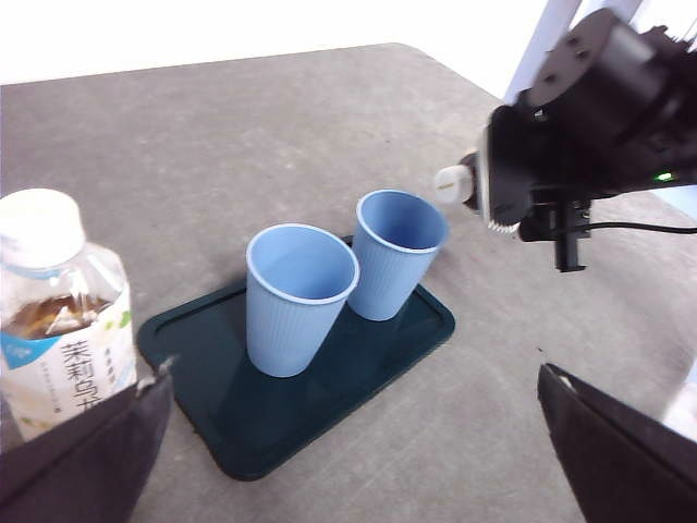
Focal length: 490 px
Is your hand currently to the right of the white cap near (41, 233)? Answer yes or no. yes
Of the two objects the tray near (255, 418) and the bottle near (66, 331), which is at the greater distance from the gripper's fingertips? tray
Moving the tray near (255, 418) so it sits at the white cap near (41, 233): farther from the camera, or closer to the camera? closer
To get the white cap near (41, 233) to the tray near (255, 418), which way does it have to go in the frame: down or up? down
